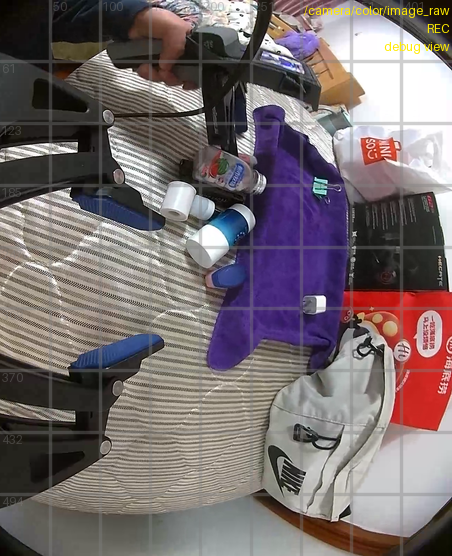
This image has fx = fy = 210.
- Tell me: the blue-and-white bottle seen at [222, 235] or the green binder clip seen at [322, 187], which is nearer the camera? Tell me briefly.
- the blue-and-white bottle
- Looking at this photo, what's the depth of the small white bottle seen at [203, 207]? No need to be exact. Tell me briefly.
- 21 centimetres or so.
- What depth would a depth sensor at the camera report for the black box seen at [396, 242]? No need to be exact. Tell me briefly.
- 30 centimetres or so.
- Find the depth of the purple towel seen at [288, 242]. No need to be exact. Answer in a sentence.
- The camera is 29 centimetres from the purple towel seen at [288, 242].
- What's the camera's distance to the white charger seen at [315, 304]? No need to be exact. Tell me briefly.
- Around 29 centimetres.
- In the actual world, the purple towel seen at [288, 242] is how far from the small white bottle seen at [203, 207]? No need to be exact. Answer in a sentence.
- The distance is about 15 centimetres.
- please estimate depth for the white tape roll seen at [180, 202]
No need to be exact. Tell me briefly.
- About 19 centimetres from the camera.
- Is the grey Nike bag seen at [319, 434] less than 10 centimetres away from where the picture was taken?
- nope
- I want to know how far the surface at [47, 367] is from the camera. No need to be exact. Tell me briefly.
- About 14 centimetres.
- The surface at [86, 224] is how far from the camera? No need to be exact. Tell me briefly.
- About 17 centimetres from the camera.
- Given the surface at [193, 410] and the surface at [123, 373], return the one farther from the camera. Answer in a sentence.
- The more distant is the surface at [193, 410].
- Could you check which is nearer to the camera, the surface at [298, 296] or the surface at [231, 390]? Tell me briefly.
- the surface at [231, 390]
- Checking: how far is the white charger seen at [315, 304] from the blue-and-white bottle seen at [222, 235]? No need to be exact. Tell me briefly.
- Roughly 18 centimetres in a straight line.
